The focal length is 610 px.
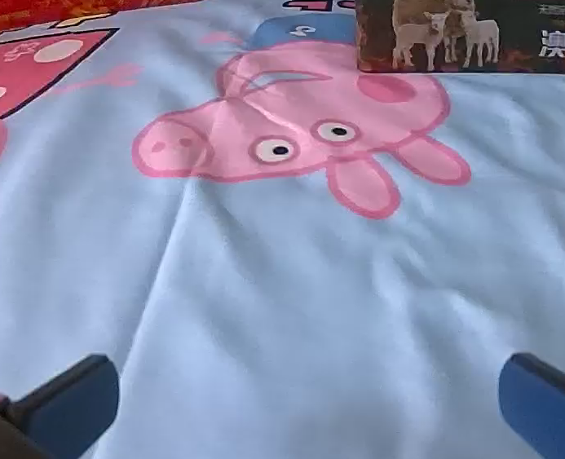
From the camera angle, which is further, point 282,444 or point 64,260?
point 64,260

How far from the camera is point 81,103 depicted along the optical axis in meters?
0.33

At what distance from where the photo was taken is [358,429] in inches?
6.54

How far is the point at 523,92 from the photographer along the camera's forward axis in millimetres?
287

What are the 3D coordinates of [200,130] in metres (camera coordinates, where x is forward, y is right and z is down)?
(0.291, -0.040, -0.048)

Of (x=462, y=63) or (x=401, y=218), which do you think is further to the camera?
(x=462, y=63)

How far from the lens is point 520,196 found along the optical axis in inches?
8.91

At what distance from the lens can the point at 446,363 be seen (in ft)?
0.58

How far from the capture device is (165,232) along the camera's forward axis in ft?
0.78

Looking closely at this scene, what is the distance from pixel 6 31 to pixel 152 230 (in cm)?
34.9

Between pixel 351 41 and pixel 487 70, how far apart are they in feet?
0.29

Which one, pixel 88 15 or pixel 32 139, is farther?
pixel 88 15

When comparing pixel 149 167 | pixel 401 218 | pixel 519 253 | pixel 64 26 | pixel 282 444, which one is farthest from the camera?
pixel 64 26

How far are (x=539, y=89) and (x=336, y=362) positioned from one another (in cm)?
19.4

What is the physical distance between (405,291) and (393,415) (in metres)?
0.05

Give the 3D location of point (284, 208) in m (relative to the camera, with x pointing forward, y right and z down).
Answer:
(0.241, 0.001, -0.008)

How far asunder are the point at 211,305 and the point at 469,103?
0.543ft

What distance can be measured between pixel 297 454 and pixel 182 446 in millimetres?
34

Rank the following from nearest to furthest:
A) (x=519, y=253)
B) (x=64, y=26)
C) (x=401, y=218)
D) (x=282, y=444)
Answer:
(x=282, y=444), (x=519, y=253), (x=401, y=218), (x=64, y=26)

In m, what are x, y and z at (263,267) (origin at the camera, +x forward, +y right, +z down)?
(0.217, -0.007, 0.013)

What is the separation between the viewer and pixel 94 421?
12.6 cm

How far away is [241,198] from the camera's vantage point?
0.811 ft

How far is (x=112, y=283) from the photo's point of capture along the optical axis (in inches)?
8.64
